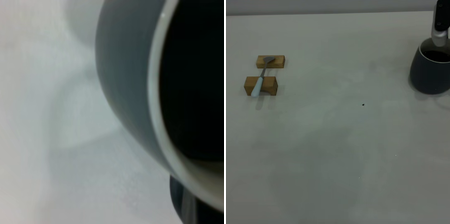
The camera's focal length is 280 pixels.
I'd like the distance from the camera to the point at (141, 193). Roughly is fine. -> approx. 196 mm
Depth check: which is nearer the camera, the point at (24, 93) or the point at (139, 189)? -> the point at (24, 93)
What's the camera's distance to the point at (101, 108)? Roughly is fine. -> approx. 175 mm
